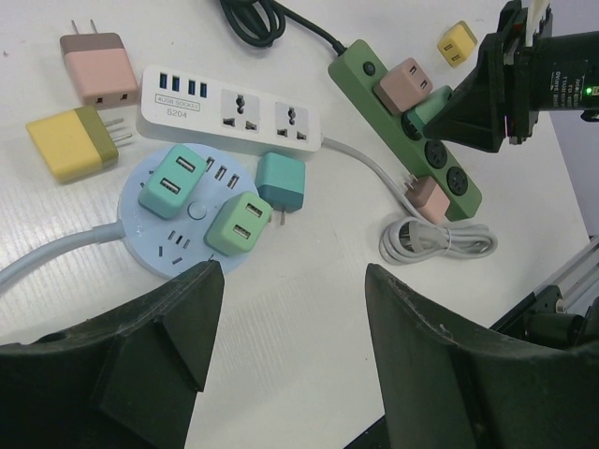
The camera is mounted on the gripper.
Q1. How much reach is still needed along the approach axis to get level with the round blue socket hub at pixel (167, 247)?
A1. approx. 7.4 centimeters

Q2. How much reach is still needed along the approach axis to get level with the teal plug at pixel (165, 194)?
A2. approx. 7.6 centimeters

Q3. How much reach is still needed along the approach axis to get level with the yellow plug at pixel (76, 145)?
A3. approx. 11.6 centimeters

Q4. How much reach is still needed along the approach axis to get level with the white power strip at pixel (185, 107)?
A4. approx. 17.0 centimeters

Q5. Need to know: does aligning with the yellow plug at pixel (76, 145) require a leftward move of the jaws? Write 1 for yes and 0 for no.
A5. 1

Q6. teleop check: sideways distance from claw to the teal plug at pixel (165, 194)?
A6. 8.2 centimeters to the left

